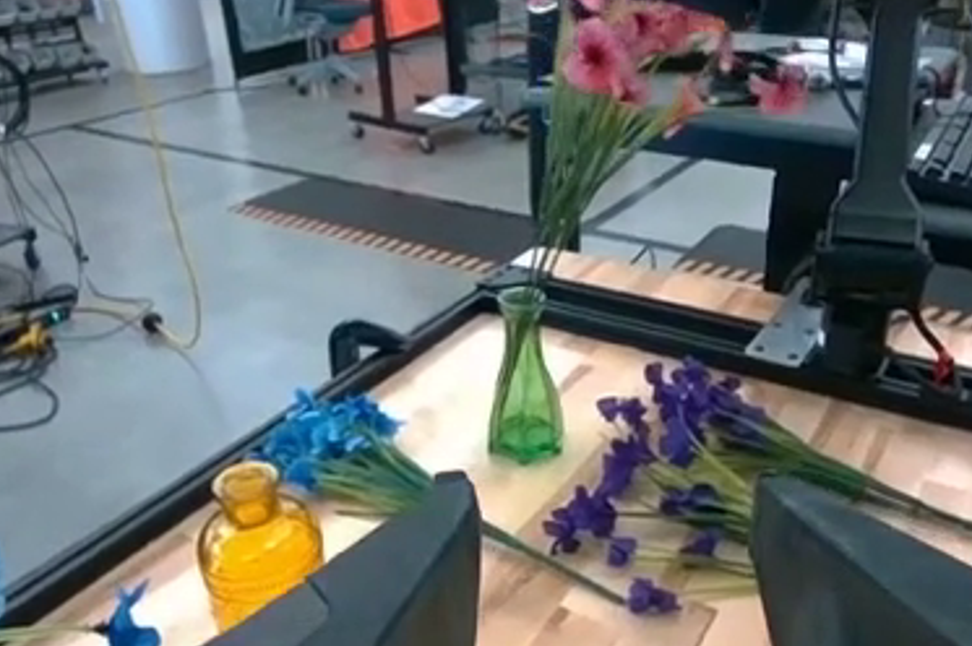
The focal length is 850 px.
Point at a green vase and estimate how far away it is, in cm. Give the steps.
Position in the image: (525, 386)
Edges: (525, 285), (525, 462)
Apparent span = 462 - 285 = 177 px
Real span: about 13.9 cm
Depth = focal length * real span / apparent span = 850 * 13.9 / 177 = 66.8 cm
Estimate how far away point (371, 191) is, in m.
3.872
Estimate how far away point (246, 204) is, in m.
3.766
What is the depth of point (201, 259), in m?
3.254
